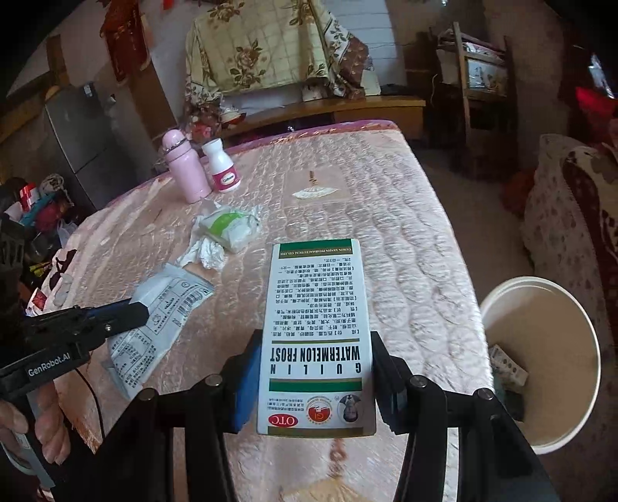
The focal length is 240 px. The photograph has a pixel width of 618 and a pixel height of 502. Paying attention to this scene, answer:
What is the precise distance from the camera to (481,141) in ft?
2.831

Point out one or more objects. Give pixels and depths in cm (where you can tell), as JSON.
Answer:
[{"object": "white-and-green cardboard medicine box", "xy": [317, 328], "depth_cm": 10.3}, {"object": "white round plastic bin", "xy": [541, 359]}, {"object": "pink quilted bed", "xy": [406, 231], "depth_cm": 25.3}]

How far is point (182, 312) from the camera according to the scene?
163 millimetres

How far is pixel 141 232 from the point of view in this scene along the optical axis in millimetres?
441

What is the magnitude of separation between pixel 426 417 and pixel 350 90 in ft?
5.081

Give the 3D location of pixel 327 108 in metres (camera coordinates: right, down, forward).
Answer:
(0.082, -0.936, 1.122)

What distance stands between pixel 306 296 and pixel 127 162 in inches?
95.64

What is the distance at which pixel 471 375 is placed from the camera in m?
0.140

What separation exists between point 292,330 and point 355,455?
110 millimetres

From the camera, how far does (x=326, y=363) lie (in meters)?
0.094

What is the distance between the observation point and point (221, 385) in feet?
0.238

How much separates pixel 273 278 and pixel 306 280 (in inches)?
0.68

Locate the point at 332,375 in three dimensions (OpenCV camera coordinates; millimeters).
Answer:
(8, 43, 91)

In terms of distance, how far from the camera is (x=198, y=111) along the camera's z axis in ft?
3.896

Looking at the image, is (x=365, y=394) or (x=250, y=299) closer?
(x=365, y=394)

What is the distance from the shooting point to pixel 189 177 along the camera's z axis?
0.406 meters

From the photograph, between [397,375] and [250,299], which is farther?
[250,299]

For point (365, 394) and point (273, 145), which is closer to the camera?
point (365, 394)
